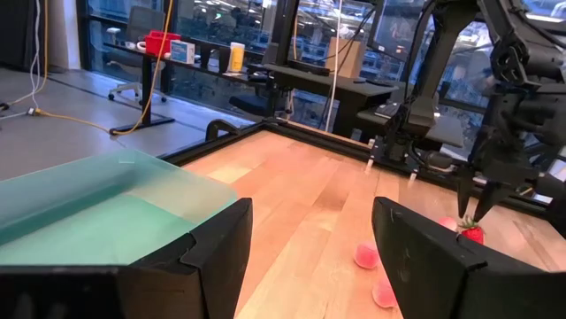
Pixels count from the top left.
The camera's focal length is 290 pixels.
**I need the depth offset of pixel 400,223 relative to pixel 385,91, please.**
about -3.5 feet

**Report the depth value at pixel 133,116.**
about 10.6 feet

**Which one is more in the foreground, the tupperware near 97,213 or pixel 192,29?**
the tupperware near 97,213

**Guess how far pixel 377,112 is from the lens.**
about 3.4 feet

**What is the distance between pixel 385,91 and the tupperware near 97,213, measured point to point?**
about 3.5 feet

